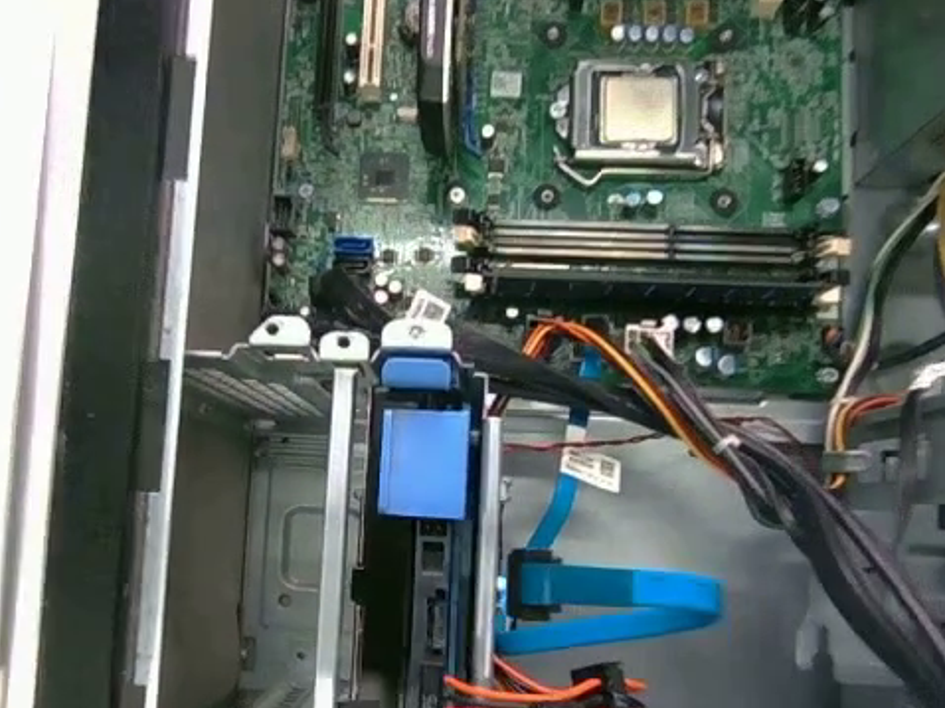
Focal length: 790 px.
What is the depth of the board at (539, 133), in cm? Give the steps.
True size ≈ 24.4 cm
Edges: (281, 133), (841, 133)
Apparent size = 841 - 281 = 560 px
Distance = focal length × true size / apparent size = 790 × 24.4 / 560 = 34.4 cm
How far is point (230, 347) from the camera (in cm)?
29.1
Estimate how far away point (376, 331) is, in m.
0.28
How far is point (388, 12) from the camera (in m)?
0.35
